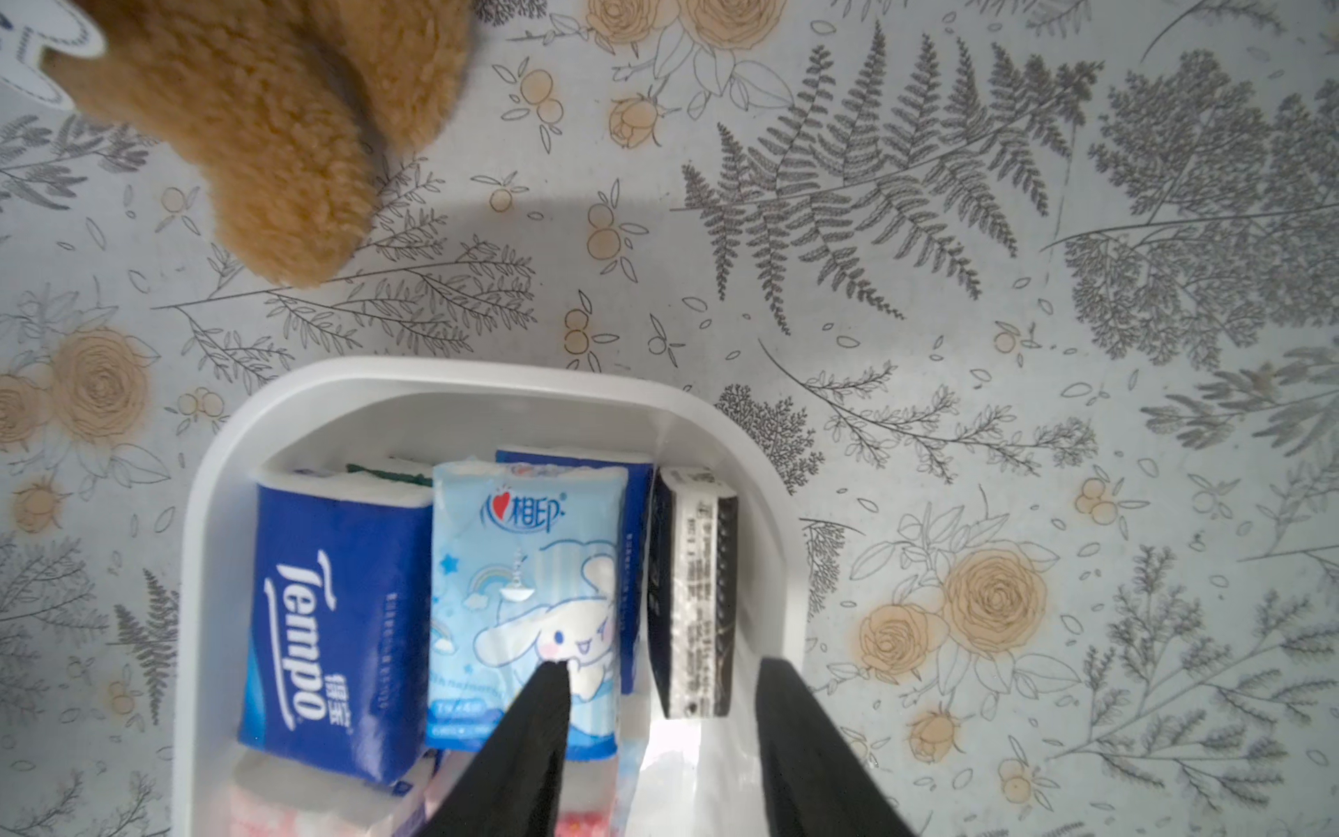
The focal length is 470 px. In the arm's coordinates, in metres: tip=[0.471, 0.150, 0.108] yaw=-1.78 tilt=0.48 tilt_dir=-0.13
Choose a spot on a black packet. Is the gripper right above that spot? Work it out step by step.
Black packet: pixel (692, 586)
Where the gripper would land: (671, 611)
Offset right in the picture ≈ 0.007 m
Offset up in the picture ≈ 0.007 m
Picture right, in the arm's axes = (cos(yaw), sin(yaw)) = (cos(-1.78), sin(-1.78)) = (-0.208, -0.978)
Picture up, in the arm's axes = (-sin(yaw), cos(yaw)) = (0.978, -0.208)
Move = offset right · picture right + offset up · picture up = 0.007 · (-0.208, -0.978) + 0.007 · (0.978, -0.208) = (0.005, -0.008) m
New position = tip + move = (0.471, 0.150) + (0.005, -0.008) = (0.476, 0.142) m
Length of the move = √(0.005² + (-0.008)²) = 0.009 m
Lined up (within 0.02 m)? 0.009 < 0.02, so yes
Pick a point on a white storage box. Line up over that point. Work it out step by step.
White storage box: pixel (217, 471)
Where the gripper would land: (671, 611)
Offset right in the picture ≈ -0.117 m
Offset up in the picture ≈ 0.037 m
Picture right, in the arm's axes = (cos(yaw), sin(yaw)) = (cos(-1.78), sin(-1.78)) = (-0.208, -0.978)
Picture up, in the arm's axes = (-sin(yaw), cos(yaw)) = (0.978, -0.208)
Move = offset right · picture right + offset up · picture up = -0.117 · (-0.208, -0.978) + 0.037 · (0.978, -0.208) = (0.061, 0.107) m
New position = tip + move = (0.471, 0.150) + (0.061, 0.107) = (0.532, 0.257) m
Length of the move = √(0.061² + 0.107²) = 0.123 m
Lined up to begin with (within 0.02 m)? 0.123 ≥ 0.02, so no
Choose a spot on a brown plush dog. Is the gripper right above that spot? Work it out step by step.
Brown plush dog: pixel (274, 124)
Where the gripper would land: (671, 611)
Offset right in the picture ≈ -0.113 m
Offset up in the picture ≈ 0.128 m
Picture right, in the arm's axes = (cos(yaw), sin(yaw)) = (cos(-1.78), sin(-1.78)) = (-0.208, -0.978)
Picture up, in the arm's axes = (-sin(yaw), cos(yaw)) = (0.978, -0.208)
Move = offset right · picture right + offset up · picture up = -0.113 · (-0.208, -0.978) + 0.128 · (0.978, -0.208) = (0.149, 0.084) m
New position = tip + move = (0.471, 0.150) + (0.149, 0.084) = (0.620, 0.234) m
Length of the move = √(0.149² + 0.084²) = 0.171 m
Lined up (within 0.02 m)? 0.171 ≥ 0.02, so no
